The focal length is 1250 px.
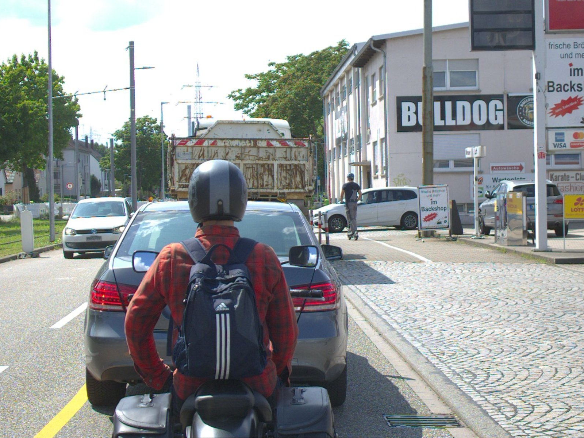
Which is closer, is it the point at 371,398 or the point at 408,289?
the point at 371,398

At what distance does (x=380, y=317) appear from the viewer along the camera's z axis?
1537cm

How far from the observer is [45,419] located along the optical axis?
28.1 feet

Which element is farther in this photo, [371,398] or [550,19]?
[550,19]

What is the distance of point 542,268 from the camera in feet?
73.4

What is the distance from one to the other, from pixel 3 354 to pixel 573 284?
9.52m

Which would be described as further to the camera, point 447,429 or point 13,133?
point 13,133

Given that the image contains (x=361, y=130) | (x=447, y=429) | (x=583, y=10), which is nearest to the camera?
(x=447, y=429)

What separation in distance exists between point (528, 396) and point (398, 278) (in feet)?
39.5

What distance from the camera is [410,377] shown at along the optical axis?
10.6 metres

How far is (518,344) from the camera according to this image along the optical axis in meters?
12.1

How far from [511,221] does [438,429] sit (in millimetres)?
26693

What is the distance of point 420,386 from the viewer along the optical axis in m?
10.1

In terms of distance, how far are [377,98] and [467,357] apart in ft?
159

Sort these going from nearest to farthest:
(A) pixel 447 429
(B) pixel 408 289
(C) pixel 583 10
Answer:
(A) pixel 447 429, (B) pixel 408 289, (C) pixel 583 10

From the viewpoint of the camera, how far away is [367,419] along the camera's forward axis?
337 inches

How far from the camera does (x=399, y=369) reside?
11.1 meters

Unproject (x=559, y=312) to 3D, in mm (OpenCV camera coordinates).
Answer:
(3151, 1093, 14809)

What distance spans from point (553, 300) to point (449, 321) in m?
2.60

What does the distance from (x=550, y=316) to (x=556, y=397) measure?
17.8 ft

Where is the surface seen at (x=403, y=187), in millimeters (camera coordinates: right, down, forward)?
(4148, -1176, 46749)

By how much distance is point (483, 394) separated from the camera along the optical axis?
9522 mm

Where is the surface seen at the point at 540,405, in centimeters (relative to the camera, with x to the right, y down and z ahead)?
(174, 130, 880)
